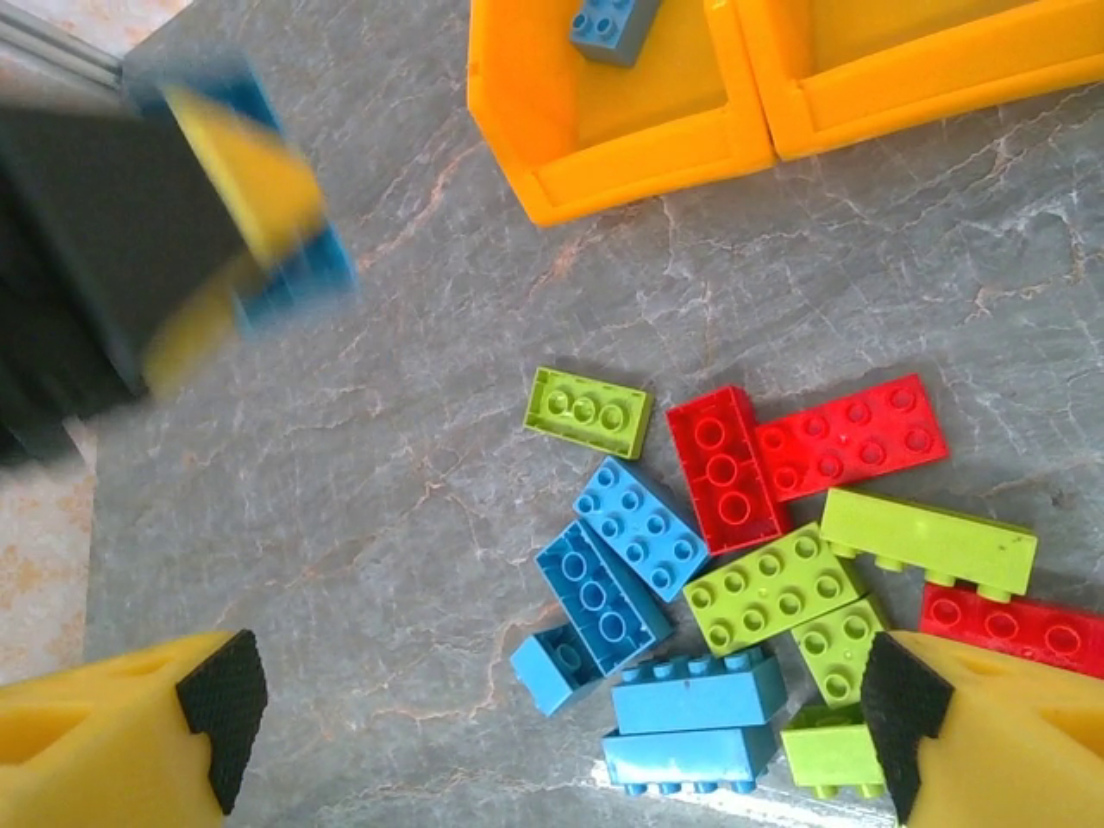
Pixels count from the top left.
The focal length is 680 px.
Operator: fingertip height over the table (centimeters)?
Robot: 21.0
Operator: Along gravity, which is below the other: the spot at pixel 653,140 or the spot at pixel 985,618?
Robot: spot at pixel 985,618
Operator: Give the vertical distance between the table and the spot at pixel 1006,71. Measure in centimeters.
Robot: 3.6
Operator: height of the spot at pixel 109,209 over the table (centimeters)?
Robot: 23.3
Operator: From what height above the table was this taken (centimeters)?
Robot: 29.1
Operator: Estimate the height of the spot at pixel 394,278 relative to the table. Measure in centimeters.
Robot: 0.0
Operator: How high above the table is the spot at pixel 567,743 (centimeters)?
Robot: 0.0
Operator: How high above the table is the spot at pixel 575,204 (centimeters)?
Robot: 3.2
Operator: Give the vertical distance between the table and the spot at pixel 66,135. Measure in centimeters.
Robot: 24.0
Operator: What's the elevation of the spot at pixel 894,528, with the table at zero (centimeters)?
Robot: 3.1
